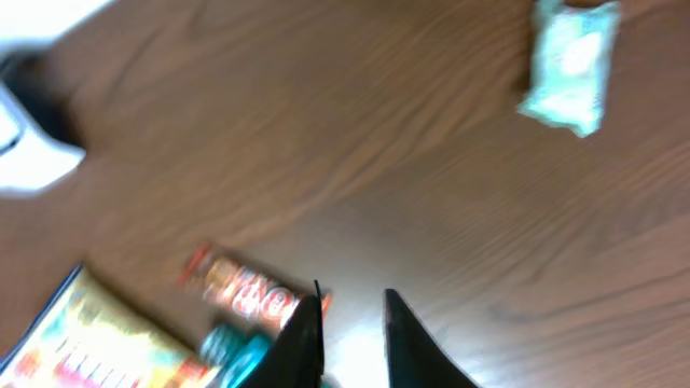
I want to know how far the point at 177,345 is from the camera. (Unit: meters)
About 0.412 meters.
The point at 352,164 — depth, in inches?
About 15.6 inches.
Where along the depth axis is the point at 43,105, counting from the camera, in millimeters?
About 442 millimeters.
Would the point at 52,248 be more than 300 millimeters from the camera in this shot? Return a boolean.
True
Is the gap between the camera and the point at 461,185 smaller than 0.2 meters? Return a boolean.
False
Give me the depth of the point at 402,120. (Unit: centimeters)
About 38.7 centimeters.
